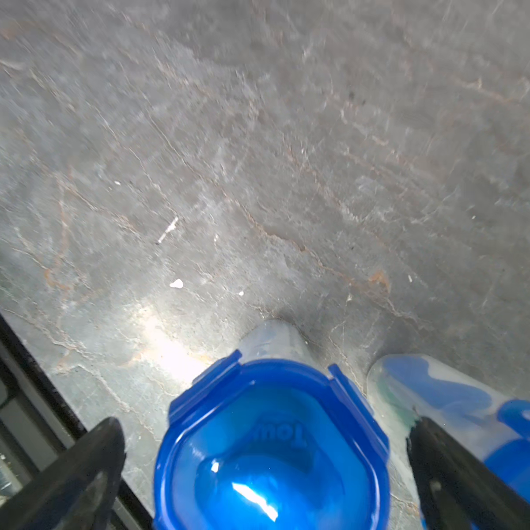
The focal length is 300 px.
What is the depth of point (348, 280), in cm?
25.1
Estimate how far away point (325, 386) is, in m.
0.109
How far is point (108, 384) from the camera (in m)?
0.255
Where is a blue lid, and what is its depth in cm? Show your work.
Location: (273, 455)
Edge pixels: (163, 440), (387, 440)
Size in the image = 387 - 163 = 224 px
Physical size ~ 8.3 cm
Distance = focal length * physical size / size in the image = 300 * 8.3 / 224 = 11.1 cm
